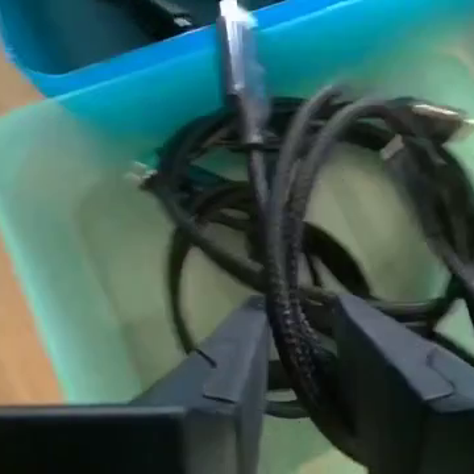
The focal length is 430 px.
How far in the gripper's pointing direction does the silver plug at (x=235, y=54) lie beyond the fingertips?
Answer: roughly 2.1 inches
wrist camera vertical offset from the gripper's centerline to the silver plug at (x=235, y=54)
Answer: up: 2.5 inches
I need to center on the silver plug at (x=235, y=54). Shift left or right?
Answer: left
